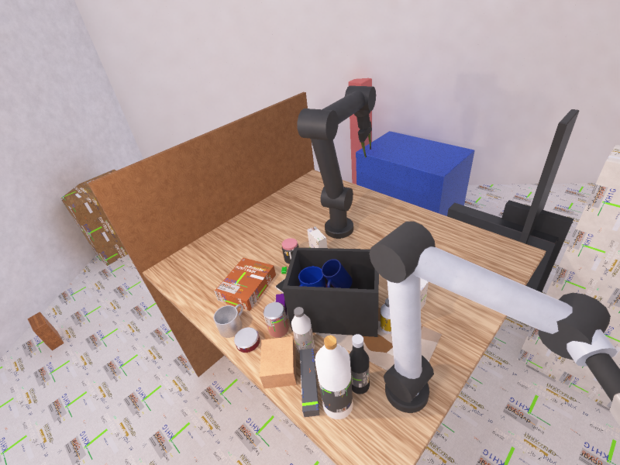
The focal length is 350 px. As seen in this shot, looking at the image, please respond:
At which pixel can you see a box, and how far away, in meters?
(308, 384), 1.049 meters

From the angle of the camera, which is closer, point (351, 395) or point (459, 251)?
point (351, 395)

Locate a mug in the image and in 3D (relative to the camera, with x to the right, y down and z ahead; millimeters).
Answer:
[226, 317], at (-310, 316, 1306)

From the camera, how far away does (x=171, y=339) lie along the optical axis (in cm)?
235.9

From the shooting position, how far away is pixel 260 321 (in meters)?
1.298

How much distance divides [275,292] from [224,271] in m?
0.279

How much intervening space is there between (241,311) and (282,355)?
28.8 cm

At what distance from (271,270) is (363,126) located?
81.4cm

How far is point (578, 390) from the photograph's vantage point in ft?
5.934

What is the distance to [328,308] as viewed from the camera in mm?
1135

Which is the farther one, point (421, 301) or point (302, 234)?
point (302, 234)

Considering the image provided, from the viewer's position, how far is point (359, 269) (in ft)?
4.145

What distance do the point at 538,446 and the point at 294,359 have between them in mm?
1384

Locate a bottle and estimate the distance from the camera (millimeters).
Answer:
(335, 378), 860 millimeters

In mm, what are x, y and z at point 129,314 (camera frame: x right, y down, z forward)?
(-1333, 602, 2584)

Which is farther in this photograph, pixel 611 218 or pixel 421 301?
pixel 611 218

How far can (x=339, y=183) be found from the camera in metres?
1.454

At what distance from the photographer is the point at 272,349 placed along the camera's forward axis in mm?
1115

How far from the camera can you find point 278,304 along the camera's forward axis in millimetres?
1209

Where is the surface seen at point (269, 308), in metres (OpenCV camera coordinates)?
(-0.139, 0.261, 1.197)
